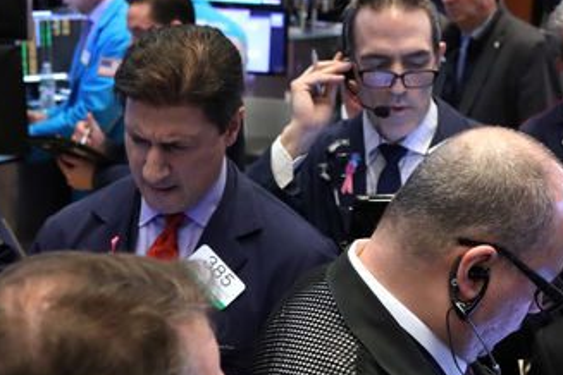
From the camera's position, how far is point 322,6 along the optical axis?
958 cm

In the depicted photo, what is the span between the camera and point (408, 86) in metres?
2.94

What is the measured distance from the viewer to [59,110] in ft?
17.5

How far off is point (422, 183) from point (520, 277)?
0.20m

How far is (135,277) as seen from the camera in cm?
113

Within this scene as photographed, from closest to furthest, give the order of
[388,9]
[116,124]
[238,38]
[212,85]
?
[212,85] < [388,9] < [116,124] < [238,38]

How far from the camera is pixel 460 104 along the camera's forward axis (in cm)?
490

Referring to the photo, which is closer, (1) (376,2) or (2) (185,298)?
(2) (185,298)

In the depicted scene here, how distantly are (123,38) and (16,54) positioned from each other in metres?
0.69

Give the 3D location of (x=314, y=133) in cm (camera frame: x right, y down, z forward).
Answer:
(10, -16, 327)

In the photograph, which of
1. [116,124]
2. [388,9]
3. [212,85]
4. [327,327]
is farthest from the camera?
[116,124]

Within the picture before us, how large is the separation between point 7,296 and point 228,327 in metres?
1.12

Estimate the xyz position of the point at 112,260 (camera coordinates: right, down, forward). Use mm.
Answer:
(-171, 74, 1163)

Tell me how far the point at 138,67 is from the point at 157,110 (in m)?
0.10

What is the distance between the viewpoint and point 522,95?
187 inches

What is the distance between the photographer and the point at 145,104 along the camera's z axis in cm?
226

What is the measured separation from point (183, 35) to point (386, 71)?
2.64 ft

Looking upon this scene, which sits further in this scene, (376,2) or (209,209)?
(376,2)

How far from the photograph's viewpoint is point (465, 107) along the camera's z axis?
479 cm

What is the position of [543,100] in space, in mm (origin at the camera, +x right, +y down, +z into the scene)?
(1146, -380, 4714)

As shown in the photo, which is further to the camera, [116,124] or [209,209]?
[116,124]

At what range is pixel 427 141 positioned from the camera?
299 centimetres

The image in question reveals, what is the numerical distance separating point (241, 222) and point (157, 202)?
18cm
